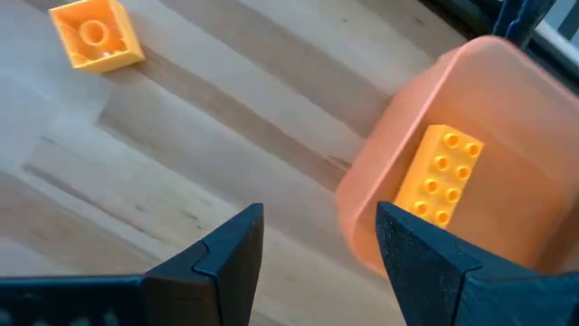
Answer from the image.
From the camera, how far is the spot at pixel x=109, y=138?
(A) 18.6 centimetres (B) 12.9 centimetres
(A) 18.6 centimetres
Tell me how far into the scene the spot at pixel x=402, y=27 sits, measured from the camera.
(A) 57.8 centimetres (B) 34.1 centimetres (C) 20.1 centimetres (D) 11.8 centimetres
(C) 20.1 centimetres
Compare the depth of the spot at pixel x=43, y=78 and the spot at pixel x=349, y=292; which is closer to the camera?
(A) the spot at pixel x=43, y=78 (B) the spot at pixel x=349, y=292
(A) the spot at pixel x=43, y=78
I'd like the distance from the camera to the spot at pixel x=498, y=118.
(A) 20.2 centimetres (B) 32.2 centimetres
(A) 20.2 centimetres
is the camera less than 30 centimetres away from the spot at pixel x=344, y=125
(A) No (B) Yes
(B) Yes
